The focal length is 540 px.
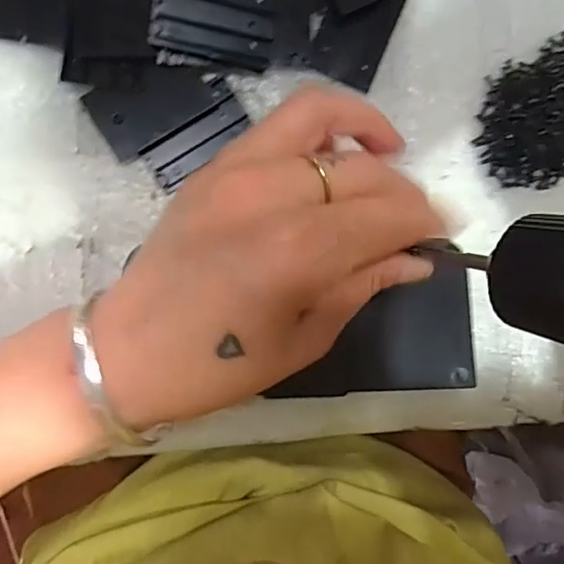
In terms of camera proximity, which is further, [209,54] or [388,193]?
[209,54]

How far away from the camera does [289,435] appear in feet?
0.90

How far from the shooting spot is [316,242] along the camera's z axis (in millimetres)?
145

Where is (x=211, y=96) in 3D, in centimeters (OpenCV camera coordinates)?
(-3.3, -8.9, 25.2)

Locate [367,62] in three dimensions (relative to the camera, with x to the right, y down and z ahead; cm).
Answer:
(4.2, -10.9, 26.5)

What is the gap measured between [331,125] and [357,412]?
0.15 m

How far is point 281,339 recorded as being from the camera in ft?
0.53

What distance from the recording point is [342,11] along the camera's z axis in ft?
0.83

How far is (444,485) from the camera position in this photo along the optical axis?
0.36 metres

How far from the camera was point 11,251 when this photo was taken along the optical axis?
0.820 ft

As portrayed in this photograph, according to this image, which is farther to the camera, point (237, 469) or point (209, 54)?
point (237, 469)

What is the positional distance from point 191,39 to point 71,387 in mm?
164

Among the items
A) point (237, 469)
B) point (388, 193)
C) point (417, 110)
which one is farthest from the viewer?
point (237, 469)

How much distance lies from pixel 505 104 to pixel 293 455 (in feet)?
0.77

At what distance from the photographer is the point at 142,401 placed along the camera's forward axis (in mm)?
163

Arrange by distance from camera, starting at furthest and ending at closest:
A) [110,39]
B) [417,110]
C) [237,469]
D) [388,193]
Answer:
[237,469], [417,110], [110,39], [388,193]

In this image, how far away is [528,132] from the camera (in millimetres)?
277

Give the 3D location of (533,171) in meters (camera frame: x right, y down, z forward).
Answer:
(0.130, -0.057, 0.279)

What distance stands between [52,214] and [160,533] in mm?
179

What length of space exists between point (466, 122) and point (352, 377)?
144mm

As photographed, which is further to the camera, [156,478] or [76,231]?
[156,478]

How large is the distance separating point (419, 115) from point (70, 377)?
21.0cm

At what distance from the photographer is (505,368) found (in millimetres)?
283
